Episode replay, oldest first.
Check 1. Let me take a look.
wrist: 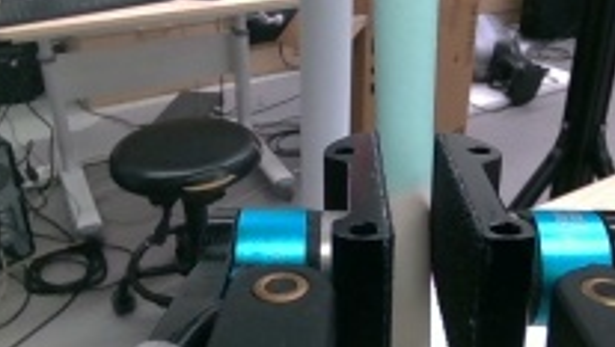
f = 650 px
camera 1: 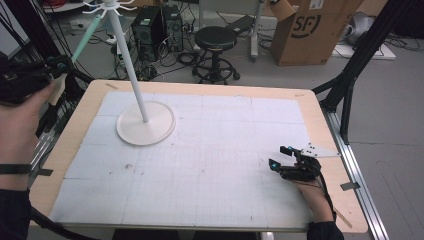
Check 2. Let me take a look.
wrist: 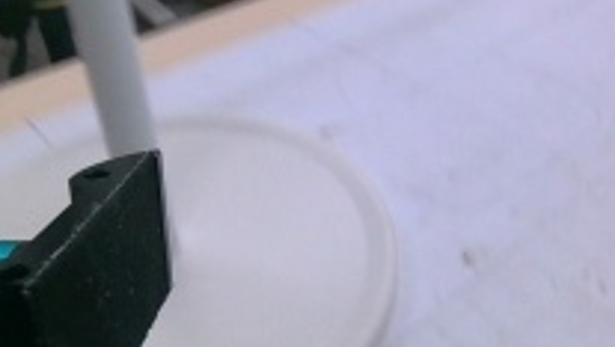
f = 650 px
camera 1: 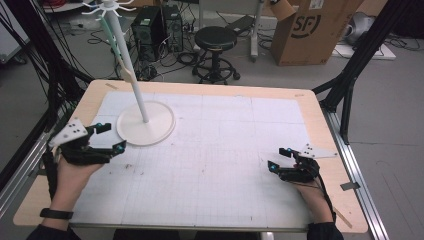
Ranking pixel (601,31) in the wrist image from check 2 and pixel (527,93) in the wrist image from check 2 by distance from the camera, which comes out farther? Pixel (601,31) in the wrist image from check 2 is further.
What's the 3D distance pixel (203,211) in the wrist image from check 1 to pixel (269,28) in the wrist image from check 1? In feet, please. Estimated: 6 ft.
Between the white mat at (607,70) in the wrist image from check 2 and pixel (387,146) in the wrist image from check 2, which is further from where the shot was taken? The white mat at (607,70) in the wrist image from check 2 is further away.
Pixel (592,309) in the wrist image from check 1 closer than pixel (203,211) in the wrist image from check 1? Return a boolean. true
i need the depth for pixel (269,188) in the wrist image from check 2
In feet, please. Somewhere near 1 ft.
